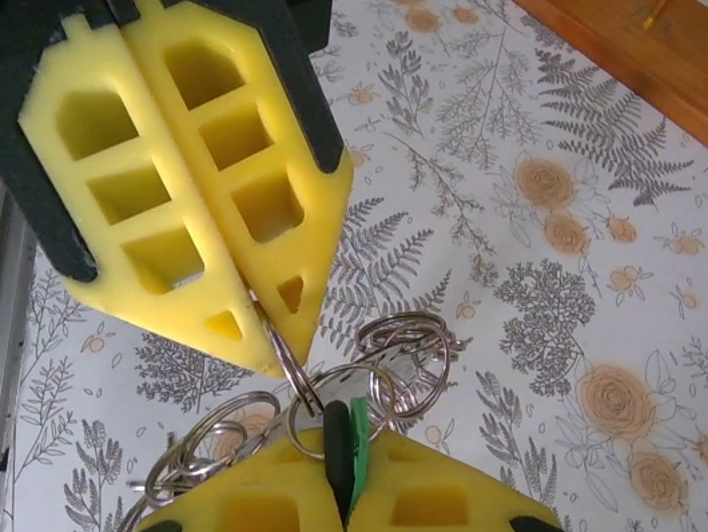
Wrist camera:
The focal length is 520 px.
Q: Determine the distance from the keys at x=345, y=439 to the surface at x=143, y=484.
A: 204 mm.
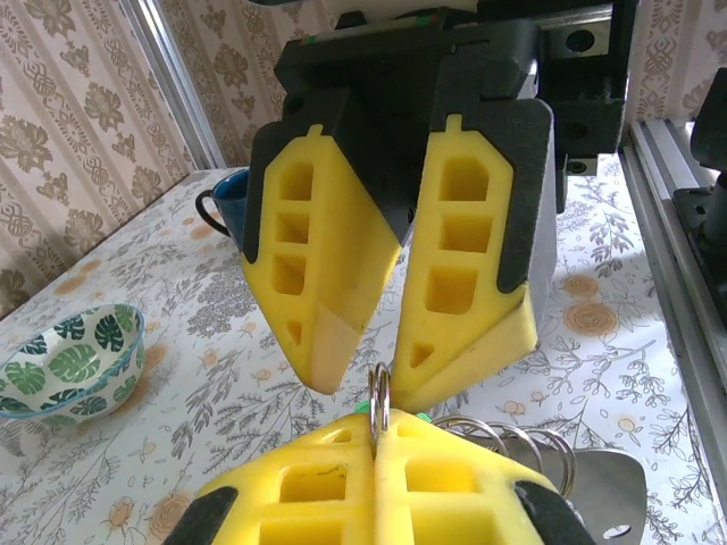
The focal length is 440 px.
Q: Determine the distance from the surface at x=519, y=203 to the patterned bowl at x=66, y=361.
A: 448 mm.
